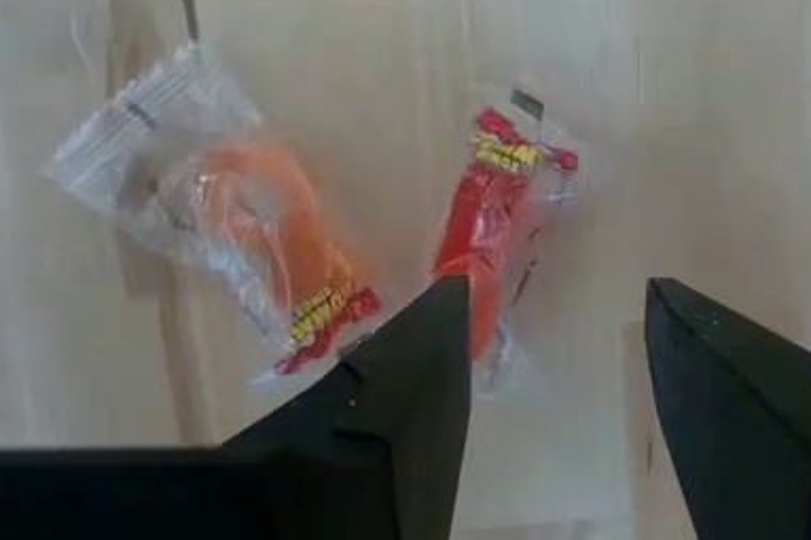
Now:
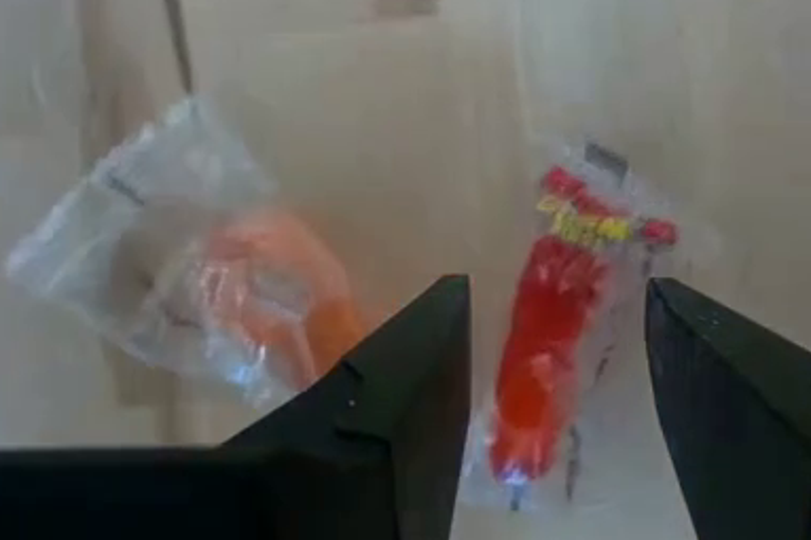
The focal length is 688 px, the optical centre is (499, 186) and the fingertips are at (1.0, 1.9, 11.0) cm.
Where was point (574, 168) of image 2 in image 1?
[503, 109]
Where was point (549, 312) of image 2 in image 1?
[475, 221]
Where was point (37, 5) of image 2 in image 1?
out of view
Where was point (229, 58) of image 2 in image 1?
[228, 12]
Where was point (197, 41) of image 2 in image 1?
out of view
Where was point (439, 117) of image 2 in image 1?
[395, 65]
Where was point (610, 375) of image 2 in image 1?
[534, 289]
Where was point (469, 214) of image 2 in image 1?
[415, 144]
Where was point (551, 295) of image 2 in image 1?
[477, 208]
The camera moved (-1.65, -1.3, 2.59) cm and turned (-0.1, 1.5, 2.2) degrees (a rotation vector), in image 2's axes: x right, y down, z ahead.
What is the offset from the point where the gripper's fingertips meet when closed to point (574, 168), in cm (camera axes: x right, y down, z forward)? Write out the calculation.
Same point in image 1: (503, 109)
Lens distortion: small
Without the rotation = (503, 109) rotated by (0.1, -1.5, -2.2) degrees = (482, 108)
Parallax in x = 482 - 574 = -92 px
Pixels from centre = 482 - 499 = -17 px
Depth = (focal length × move right - pixels from centre × move ahead) / parallax = (688 × (-1.65) - (-17) × 2.59) / (-92) = (-1135.2 - (-44.03)) / (-92) = -1091.17 / (-92) = 11.9 cm
Right of the camera = (x - centre x) × depth / focal length = (574 - 499) × 11.9 / 688 = 1.3 cm
Down from the camera = (y - centre y) × depth / focal length = (168 - 186) × 11.9 / 688 = -0.3 cm
From the fingertips = (right, down, depth) - fingertips = (1.3, -0.3, 11.9) - (1.0, 1.9, 11.0) = (0.3, -2.2, 0.9) cm
Would closing now pinch that exact spot? no
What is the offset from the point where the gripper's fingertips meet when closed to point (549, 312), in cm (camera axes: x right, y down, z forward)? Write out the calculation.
Same point in image 1: (475, 221)
Lens distortion: small
Without the rotation = (475, 221) rotated by (0.1, -1.5, -2.2) degrees = (458, 221)
Parallax in x = 458 - 549 = -91 px
Pixels from centre = 458 - 499 = -41 px
Depth = (focal length × move right - pixels from centre × move ahead) / parallax = (688 × (-1.65) - (-41) × 2.59) / (-91) = (-1135.2 - (-106.19)) / (-91) = -1029.01 / (-91) = 11.3 cm
Right of the camera = (x - centre x) × depth / focal length = (549 - 499) × 11.3 / 688 = 0.8 cm
Down from the camera = (y - centre y) × depth / focal length = (312 - 186) × 11.3 / 688 = 2.1 cm
From the fingertips = (right, down, depth) - fingertips = (0.8, 2.1, 11.3) - (1.0, 1.9, 11.0) = (-0.2, 0.2, 0.3) cm
Would closing now pinch that exact spot? yes
